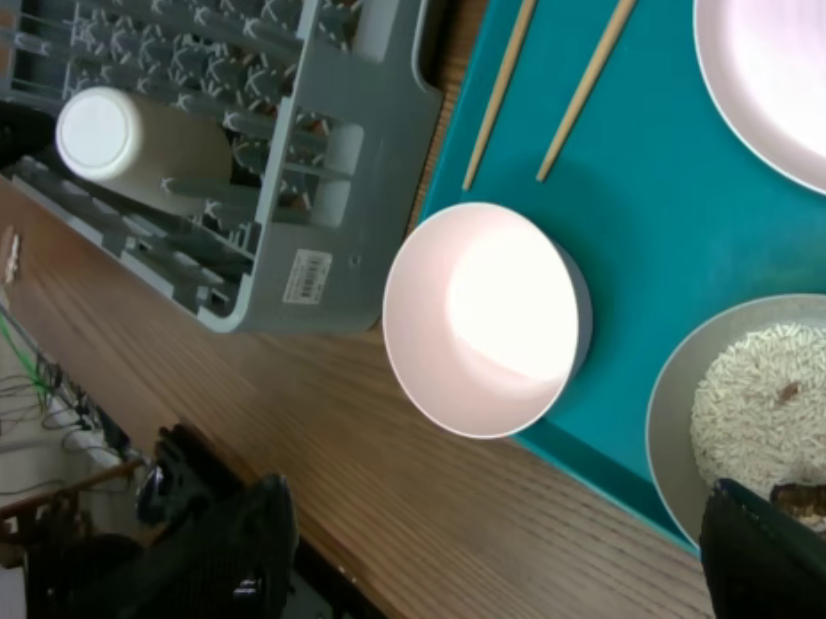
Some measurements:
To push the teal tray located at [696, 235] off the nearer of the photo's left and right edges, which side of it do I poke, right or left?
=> left
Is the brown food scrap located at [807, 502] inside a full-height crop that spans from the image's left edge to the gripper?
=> no
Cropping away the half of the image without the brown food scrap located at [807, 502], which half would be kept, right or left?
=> right
